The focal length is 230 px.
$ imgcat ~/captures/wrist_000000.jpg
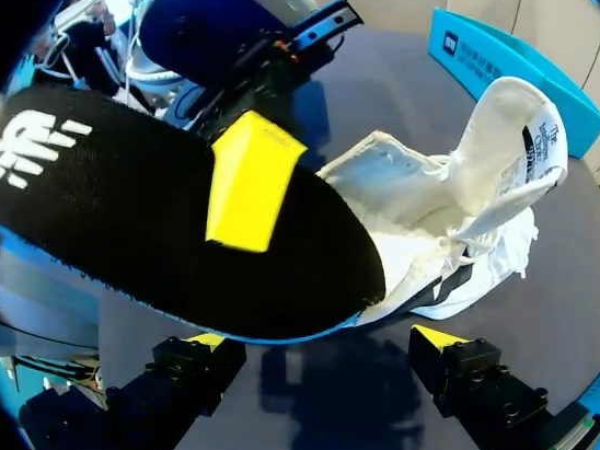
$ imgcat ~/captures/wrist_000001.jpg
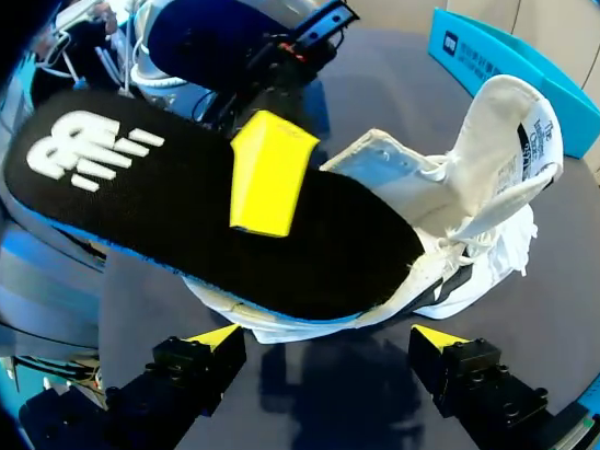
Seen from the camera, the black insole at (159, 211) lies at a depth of 2.6 inches.
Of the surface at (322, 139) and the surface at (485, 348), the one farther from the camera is the surface at (322, 139).
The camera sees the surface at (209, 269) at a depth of 2.9 inches.
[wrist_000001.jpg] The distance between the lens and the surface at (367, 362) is 6.2 inches.
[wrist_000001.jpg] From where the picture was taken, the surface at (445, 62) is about 13.5 inches away.
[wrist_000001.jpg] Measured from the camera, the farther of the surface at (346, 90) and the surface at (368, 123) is the surface at (346, 90).
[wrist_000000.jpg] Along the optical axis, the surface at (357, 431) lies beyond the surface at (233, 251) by 2.3 inches.
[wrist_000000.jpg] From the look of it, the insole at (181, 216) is 2.5 inches from the camera.
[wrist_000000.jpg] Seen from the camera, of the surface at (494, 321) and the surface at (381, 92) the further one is the surface at (381, 92).
